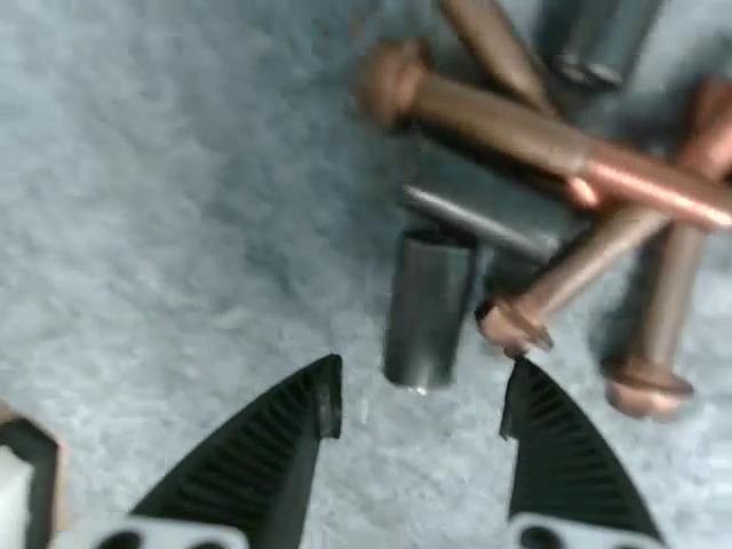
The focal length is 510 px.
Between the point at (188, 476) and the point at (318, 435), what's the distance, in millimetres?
approx 35 mm
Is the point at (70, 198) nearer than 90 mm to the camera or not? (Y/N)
N
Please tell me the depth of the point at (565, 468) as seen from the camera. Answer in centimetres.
I'd say 8.8 cm.
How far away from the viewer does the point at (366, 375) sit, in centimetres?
Maybe 13.6 cm.
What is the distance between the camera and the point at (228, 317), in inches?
Depth: 5.3 in.
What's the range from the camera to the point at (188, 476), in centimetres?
About 8.6 cm from the camera.
